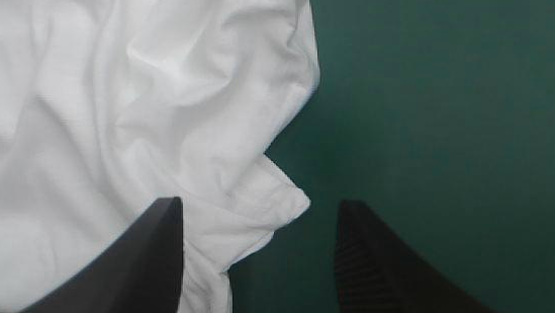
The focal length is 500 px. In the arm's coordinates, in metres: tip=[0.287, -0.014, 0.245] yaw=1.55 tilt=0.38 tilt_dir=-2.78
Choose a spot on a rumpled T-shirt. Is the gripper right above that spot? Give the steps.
Rumpled T-shirt: at (84, 35)
Spot straight below the gripper: (297, 157)
Gap right in the picture ≈ -0.127 m
Gap up in the picture ≈ 0.068 m
Picture right, in the arm's axes = (cos(yaw), sin(yaw)) = (cos(1.55), sin(1.55)) = (0.021, 1.000)
Picture up, in the arm's axes = (-sin(yaw), cos(yaw)) = (-1.000, 0.021)
Move = gap right × picture right + gap up × picture up = -0.127 × (0.021, 1.000) + 0.068 × (-1.000, 0.021) = (-0.071, -0.126) m
Target = tip + move = (0.287, -0.014) + (-0.071, -0.126) = (0.216, -0.140) m
Length of the move = √((-0.071)² + (-0.126)²) = 0.145 m
Lined up (within 0.02 m)? 0.145 ≥ 0.02, so no
